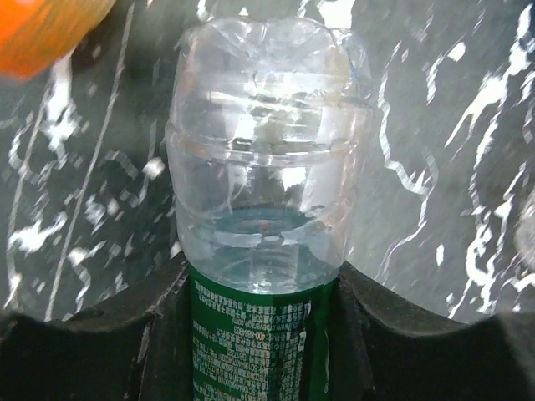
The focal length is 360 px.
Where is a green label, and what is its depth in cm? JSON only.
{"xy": [261, 342], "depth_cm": 9.2}
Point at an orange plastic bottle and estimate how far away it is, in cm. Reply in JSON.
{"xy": [10, 35], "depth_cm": 8.3}
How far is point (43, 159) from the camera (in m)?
0.136
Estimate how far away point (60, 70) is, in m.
0.128
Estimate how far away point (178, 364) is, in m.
0.095
